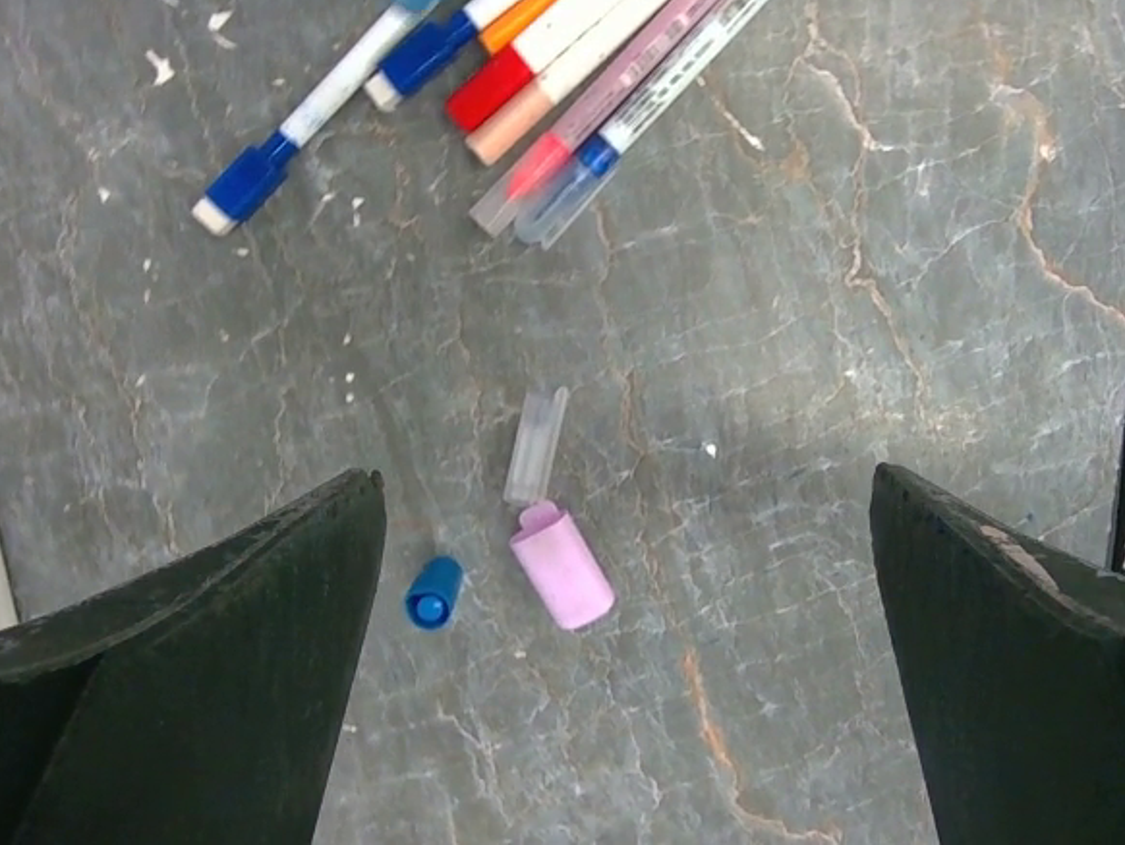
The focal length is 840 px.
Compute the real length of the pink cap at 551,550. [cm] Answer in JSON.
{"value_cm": 4.6}
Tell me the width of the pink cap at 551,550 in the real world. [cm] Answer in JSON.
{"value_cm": 2.3}
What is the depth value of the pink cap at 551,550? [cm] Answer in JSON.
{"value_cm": 29.3}
